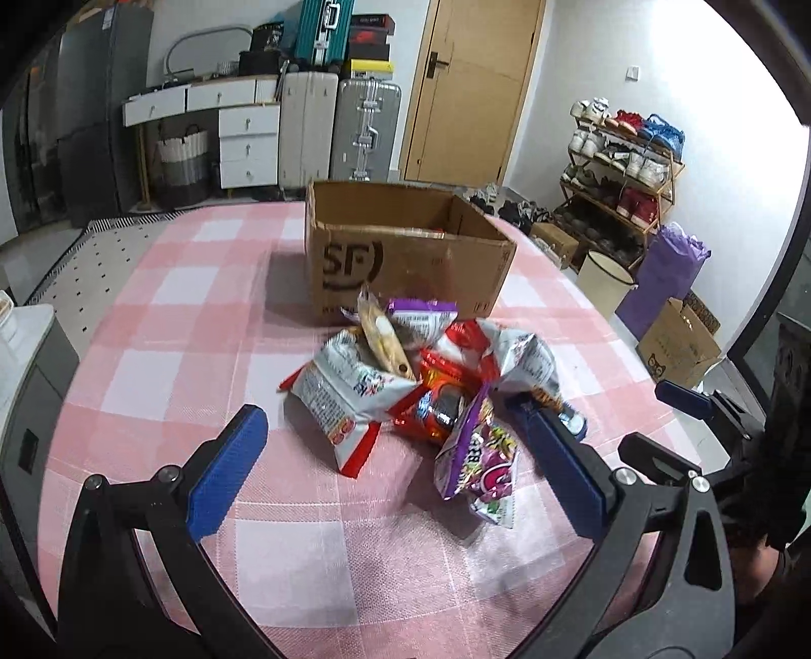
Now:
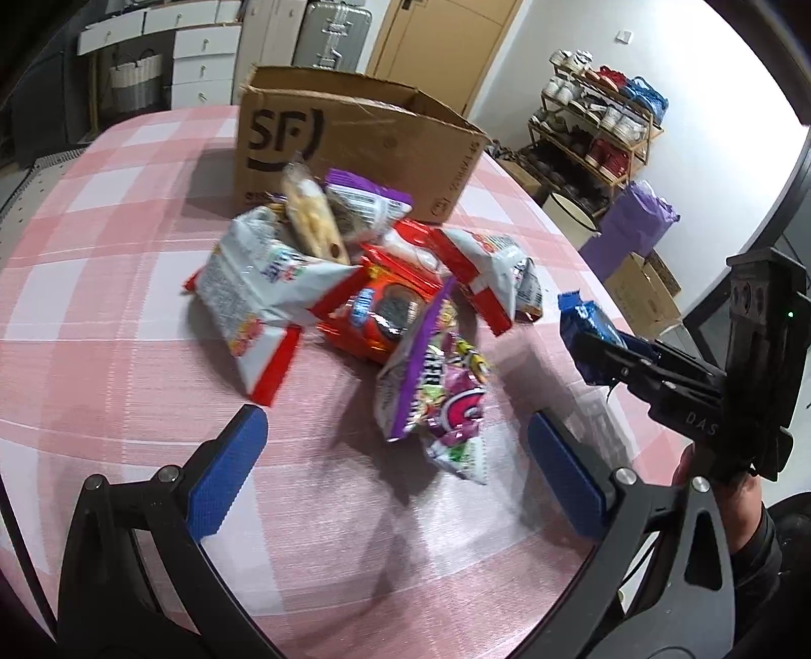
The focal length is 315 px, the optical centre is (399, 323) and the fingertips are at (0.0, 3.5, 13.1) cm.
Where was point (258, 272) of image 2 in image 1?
[349, 388]
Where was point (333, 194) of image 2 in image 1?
[397, 318]
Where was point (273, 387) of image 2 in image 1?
[359, 465]
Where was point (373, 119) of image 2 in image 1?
[422, 246]
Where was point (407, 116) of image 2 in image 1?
[448, 241]
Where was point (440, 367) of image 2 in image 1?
[479, 450]
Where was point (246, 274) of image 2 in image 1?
[339, 388]
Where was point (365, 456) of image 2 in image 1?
[426, 512]
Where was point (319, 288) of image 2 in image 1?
[394, 399]
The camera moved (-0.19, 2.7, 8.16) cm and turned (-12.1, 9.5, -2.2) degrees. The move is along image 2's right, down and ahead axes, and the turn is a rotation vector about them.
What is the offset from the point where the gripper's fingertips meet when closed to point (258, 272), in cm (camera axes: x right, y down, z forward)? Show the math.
In image 1: (349, 388)
Lens distortion: too large to triangulate
Estimated depth ≈ 17.4 cm
Right of the camera ≈ -8.5 cm
Down from the camera ≈ -3.0 cm
From the fingertips = (right, down, depth) − fingertips = (-8.5, -3.0, 17.4) − (0.0, 3.5, 13.1) = (-8.5, -6.5, 4.3) cm
Between the fingers? no
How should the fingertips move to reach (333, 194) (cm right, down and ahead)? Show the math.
In image 1: (397, 318)
Lens distortion: too large to triangulate
Estimated depth ≈ 22.5 cm
Right of the camera ≈ -5.1 cm
Down from the camera ≈ -9.9 cm
From the fingertips = (right, down, depth) − fingertips = (-5.1, -9.9, 22.5) − (0.0, 3.5, 13.1) = (-5.1, -13.4, 9.4) cm
Between the fingers? no
